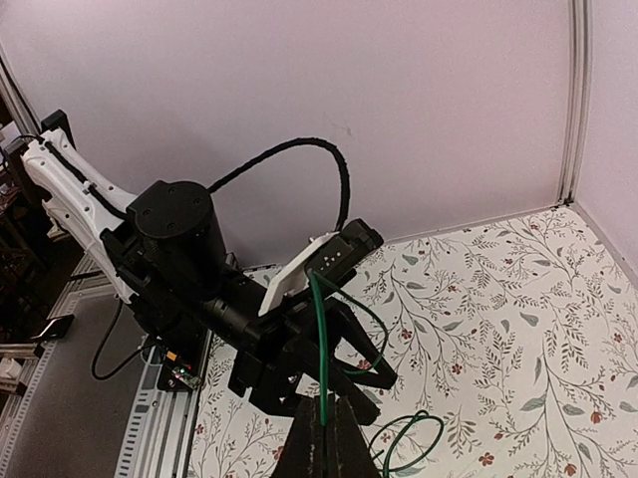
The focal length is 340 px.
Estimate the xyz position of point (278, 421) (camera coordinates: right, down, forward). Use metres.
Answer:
(-0.055, 0.244, 0.401)

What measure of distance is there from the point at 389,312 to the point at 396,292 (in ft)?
0.130

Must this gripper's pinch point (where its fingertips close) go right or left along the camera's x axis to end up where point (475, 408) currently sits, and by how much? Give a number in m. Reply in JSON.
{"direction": "right", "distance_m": 0.186}

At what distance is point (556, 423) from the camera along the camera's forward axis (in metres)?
0.292

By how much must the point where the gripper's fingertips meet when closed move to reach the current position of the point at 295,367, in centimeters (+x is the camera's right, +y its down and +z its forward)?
(-1.7, 3.2, 11.4)

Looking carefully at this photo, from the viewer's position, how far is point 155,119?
0.518m

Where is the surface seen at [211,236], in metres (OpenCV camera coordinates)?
(-0.075, 0.000, 0.228)

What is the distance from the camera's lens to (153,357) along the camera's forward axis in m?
0.534

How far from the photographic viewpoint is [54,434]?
1.392 feet

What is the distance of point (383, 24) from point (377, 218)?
35.8cm

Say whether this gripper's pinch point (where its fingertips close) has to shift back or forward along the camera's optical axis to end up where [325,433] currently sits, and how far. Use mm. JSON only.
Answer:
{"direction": "back", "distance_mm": 20}

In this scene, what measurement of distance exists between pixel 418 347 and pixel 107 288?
735 mm

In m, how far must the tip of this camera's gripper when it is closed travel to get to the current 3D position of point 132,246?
0.256

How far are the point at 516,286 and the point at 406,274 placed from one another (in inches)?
7.20

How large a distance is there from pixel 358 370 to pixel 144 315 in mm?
329

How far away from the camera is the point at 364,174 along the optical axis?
593mm

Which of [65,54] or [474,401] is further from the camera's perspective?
[65,54]

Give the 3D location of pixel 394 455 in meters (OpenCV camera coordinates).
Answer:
(0.086, 0.254, 0.332)

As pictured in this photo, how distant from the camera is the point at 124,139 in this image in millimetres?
539

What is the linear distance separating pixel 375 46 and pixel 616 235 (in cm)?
52.8

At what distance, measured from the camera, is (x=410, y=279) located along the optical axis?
534 mm

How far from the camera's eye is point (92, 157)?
558 millimetres

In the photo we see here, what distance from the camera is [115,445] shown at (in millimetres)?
401

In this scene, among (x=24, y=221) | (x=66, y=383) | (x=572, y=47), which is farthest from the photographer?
(x=24, y=221)

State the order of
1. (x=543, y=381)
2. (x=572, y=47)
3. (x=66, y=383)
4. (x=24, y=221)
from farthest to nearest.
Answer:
(x=24, y=221) > (x=66, y=383) > (x=572, y=47) > (x=543, y=381)

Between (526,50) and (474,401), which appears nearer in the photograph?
(474,401)

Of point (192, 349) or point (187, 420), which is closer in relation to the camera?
point (187, 420)
